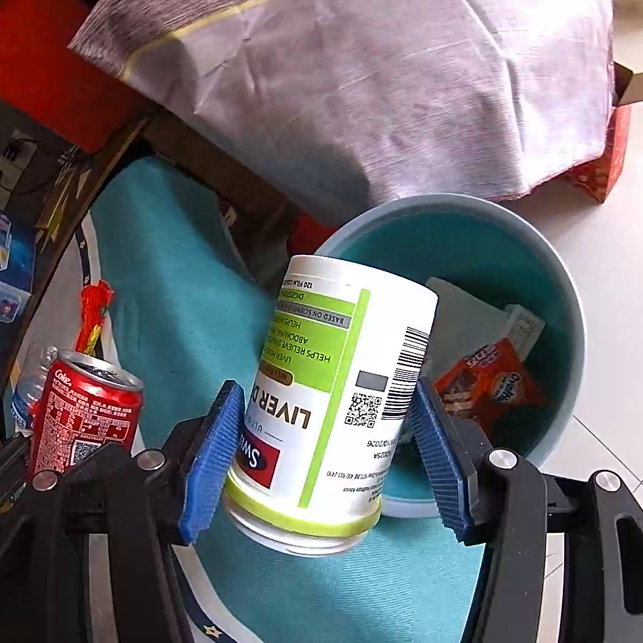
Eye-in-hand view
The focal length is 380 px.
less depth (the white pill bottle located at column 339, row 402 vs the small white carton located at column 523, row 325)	white pill bottle
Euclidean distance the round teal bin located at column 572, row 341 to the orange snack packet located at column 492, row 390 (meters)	0.09
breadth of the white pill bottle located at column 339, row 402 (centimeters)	4
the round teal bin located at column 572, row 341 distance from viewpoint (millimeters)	194
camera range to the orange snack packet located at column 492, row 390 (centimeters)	26
